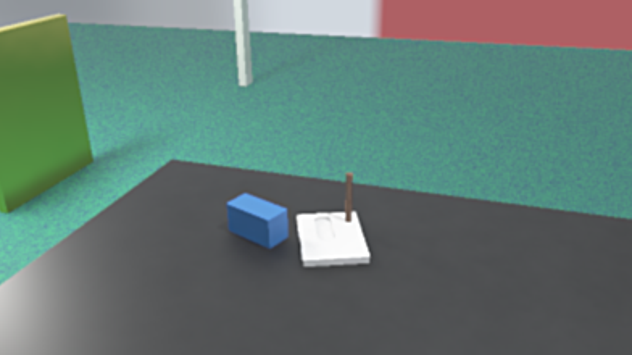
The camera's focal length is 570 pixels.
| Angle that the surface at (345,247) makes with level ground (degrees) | 0 |
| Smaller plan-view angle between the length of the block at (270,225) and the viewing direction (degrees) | 52 |
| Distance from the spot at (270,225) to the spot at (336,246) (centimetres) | 8 |
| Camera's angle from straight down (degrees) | 65 |
